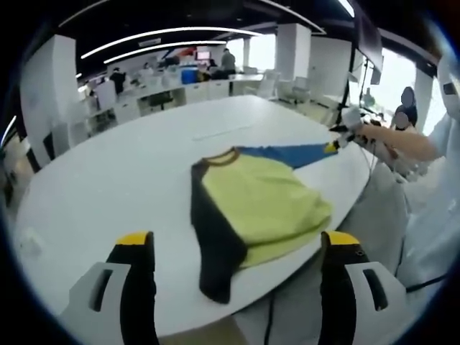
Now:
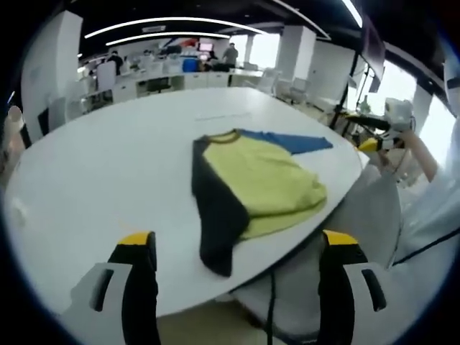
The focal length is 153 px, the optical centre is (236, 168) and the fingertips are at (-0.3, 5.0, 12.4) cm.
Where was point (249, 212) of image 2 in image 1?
[247, 242]
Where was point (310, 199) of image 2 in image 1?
[312, 220]
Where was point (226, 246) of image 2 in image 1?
[224, 276]
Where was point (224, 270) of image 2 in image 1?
[222, 298]
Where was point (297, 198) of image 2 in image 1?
[299, 221]
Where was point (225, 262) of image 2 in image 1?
[223, 291]
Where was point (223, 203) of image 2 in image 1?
[221, 234]
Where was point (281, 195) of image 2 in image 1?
[281, 219]
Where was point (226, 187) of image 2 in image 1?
[224, 216]
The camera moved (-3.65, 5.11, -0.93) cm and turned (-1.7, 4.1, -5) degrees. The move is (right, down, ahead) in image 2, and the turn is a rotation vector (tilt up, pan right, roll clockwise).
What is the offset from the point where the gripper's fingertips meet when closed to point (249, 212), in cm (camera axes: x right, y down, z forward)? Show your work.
Same point in image 1: (247, 242)
Lens distortion: too large to triangulate
Depth by eye: about 29.0 cm
Right of the camera: about 2.6 cm
Down from the camera: about 8.6 cm
Offset = (right, down, depth) - fingertips = (2.6, 8.6, 29.0) - (-0.3, 5.0, 12.4) = (2.9, 3.6, 16.6) cm
Would closing now pinch that exact spot? no
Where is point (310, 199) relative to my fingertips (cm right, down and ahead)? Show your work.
Same point in image 1: (312, 220)
Lens distortion: too large to triangulate
Depth by eye: about 32.4 cm
Right of the camera: about 17.3 cm
Down from the camera: about 7.3 cm
Offset = (right, down, depth) - fingertips = (17.3, 7.3, 32.4) - (-0.3, 5.0, 12.4) = (17.6, 2.3, 20.0) cm
Would closing now pinch that exact spot? no
